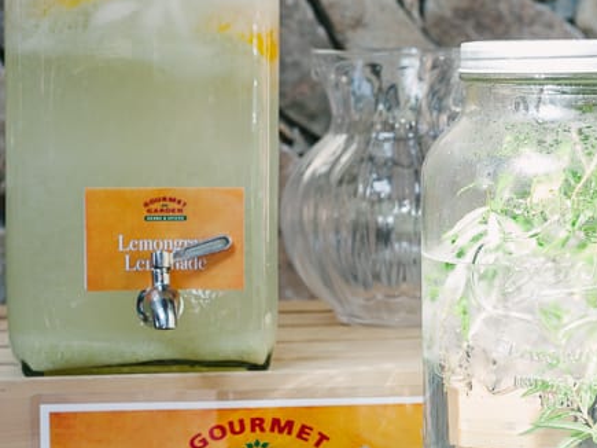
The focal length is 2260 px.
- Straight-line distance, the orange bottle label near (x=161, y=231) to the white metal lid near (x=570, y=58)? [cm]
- Around 34 cm.
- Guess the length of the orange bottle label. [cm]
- 11 cm.
